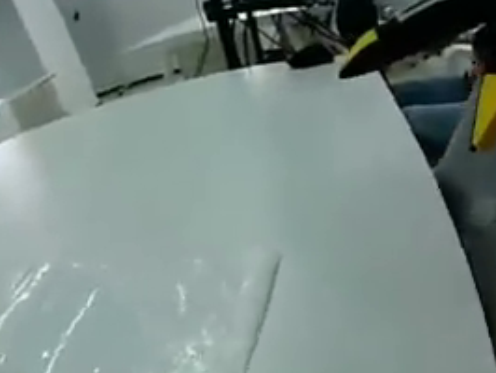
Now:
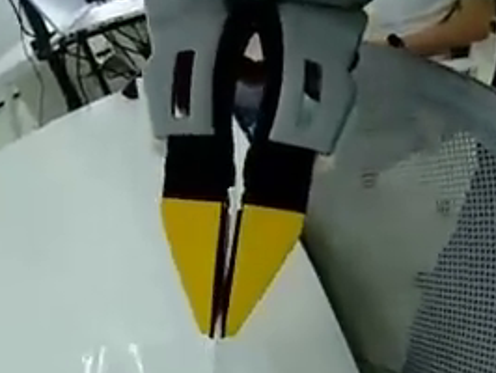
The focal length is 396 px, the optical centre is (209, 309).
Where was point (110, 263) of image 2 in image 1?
[236, 188]
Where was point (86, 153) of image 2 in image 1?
[237, 103]
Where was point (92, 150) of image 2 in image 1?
[243, 101]
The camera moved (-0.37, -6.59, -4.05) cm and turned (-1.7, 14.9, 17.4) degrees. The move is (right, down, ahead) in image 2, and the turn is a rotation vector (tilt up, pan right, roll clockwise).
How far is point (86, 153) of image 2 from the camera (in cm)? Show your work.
Match in image 1: (237, 103)
Lens distortion: too large to triangulate
Depth ≈ 55.0 cm
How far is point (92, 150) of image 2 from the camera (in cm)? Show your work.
Match in image 1: (243, 101)
Lens distortion: too large to triangulate
Depth ≈ 55.0 cm
